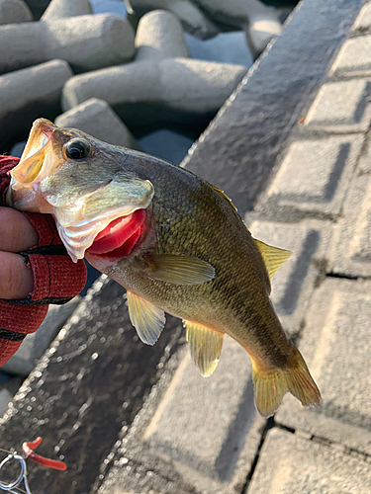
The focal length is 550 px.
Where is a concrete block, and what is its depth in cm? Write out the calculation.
Pixel: (157, 90)
Opposite edges: (62, 96), (240, 80)
Span in pixels = √((240 - 62)² + (96 - 80)²) = 179 px
Real span ≈ 120.0 cm
Distance = focal length × real span / span in pixels = 550 × 120.0 / 179 = 368.7 cm
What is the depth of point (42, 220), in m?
1.26
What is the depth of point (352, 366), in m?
1.74
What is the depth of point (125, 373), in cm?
198.2
